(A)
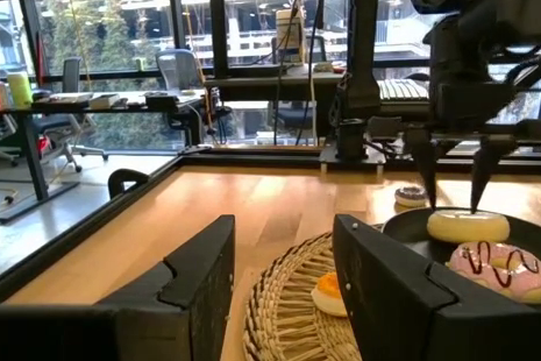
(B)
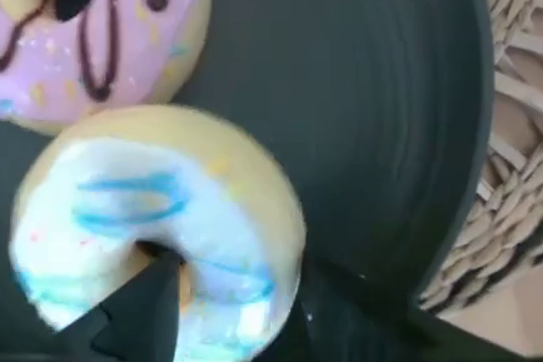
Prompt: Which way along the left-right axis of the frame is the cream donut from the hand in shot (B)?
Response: left

